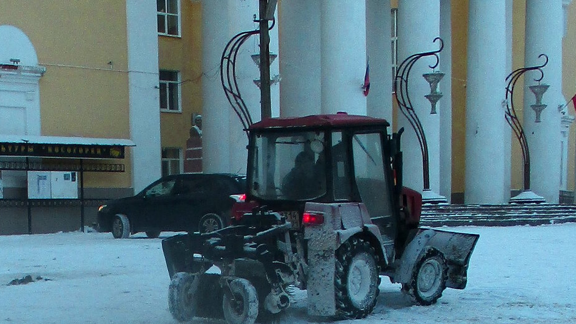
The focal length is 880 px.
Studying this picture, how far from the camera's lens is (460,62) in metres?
38.3

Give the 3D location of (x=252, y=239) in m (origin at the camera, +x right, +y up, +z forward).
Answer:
(-0.35, -0.77, 8.72)

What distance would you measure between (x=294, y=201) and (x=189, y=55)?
2626cm

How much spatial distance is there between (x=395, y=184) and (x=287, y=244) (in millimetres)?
1661

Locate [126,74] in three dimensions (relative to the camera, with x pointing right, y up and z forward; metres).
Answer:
(-5.26, 2.84, 28.61)

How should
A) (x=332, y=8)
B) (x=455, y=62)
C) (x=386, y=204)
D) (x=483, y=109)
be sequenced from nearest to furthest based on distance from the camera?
(x=386, y=204) < (x=332, y=8) < (x=483, y=109) < (x=455, y=62)

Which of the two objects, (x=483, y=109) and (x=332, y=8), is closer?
(x=332, y=8)

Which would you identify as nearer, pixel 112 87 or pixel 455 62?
pixel 112 87

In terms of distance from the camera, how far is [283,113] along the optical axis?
3227cm

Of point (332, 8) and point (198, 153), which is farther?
point (198, 153)

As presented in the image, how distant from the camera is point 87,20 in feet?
91.0

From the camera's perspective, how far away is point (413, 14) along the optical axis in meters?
27.1

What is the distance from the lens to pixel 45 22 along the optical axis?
87.8 feet

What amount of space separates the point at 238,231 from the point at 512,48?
3180 centimetres

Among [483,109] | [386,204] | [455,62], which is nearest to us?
[386,204]

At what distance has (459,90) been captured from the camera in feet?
126

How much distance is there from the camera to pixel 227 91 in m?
24.1

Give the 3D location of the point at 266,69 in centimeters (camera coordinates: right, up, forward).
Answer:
(-49, 212, 2003)

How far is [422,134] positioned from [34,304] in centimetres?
1853

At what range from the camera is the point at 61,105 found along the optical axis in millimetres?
27090

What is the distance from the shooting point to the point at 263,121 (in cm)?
995

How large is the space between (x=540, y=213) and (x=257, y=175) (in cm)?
2041

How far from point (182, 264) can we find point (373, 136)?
8.36ft
